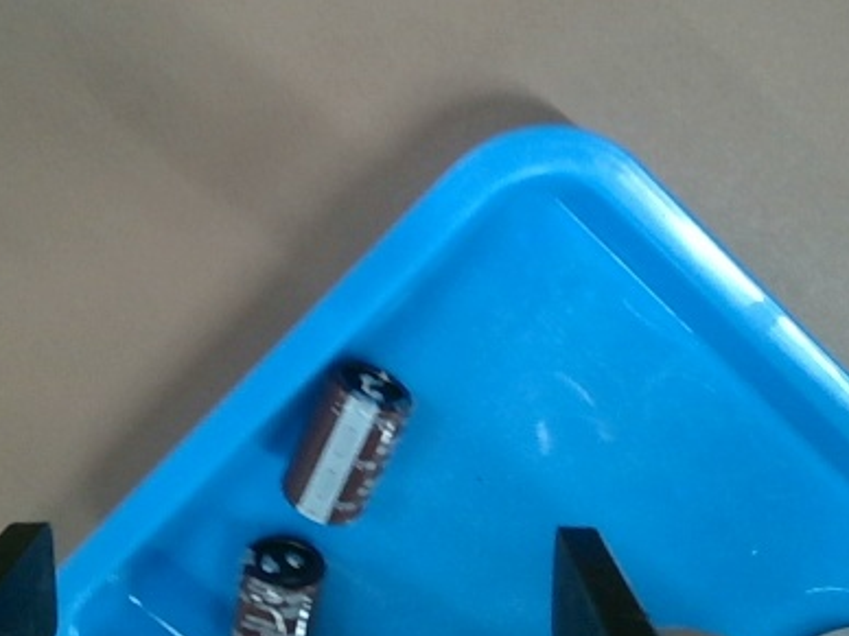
The blue tray near column 609, row 383 is the destination. Which way should the dark brown capacitor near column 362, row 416 be pushed: left or right? Format: JSON
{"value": "right"}
Is the dark brown capacitor more than 60 mm wide? Format: JSON
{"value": false}
